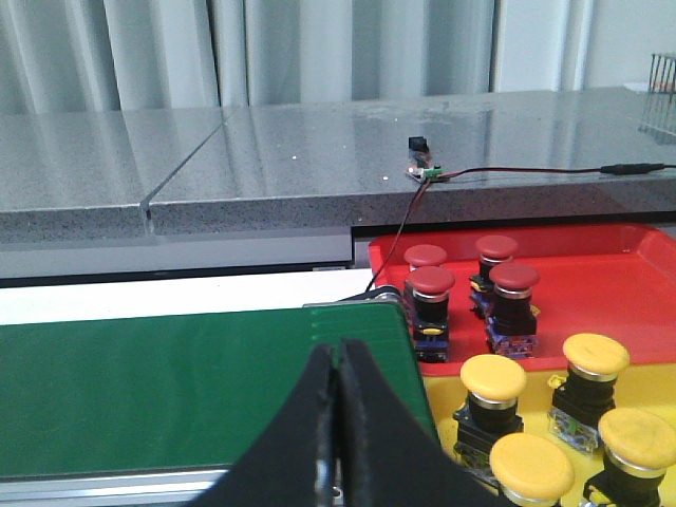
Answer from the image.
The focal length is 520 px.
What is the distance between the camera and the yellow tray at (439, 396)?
Around 38.0cm.
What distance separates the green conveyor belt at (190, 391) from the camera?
Around 32.3cm.
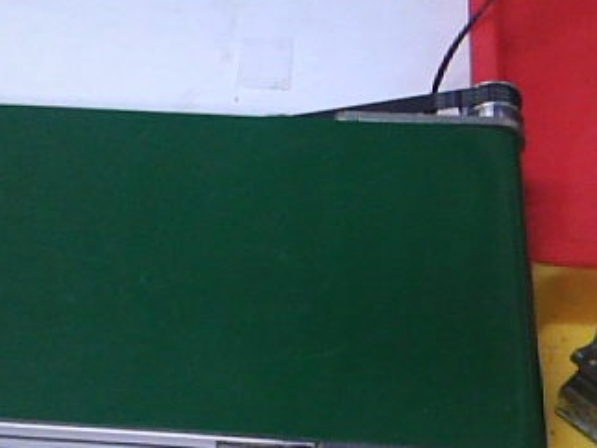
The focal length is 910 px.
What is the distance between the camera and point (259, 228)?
Around 35.5cm.
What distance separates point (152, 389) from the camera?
Around 31.4cm.
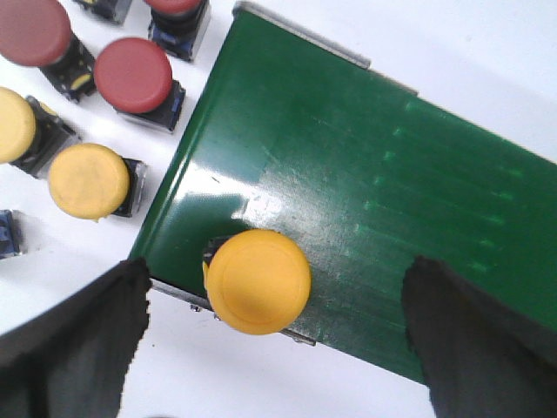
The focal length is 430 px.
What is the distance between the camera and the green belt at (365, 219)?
Around 23.9cm.
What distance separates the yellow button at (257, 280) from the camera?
Around 17.2cm.
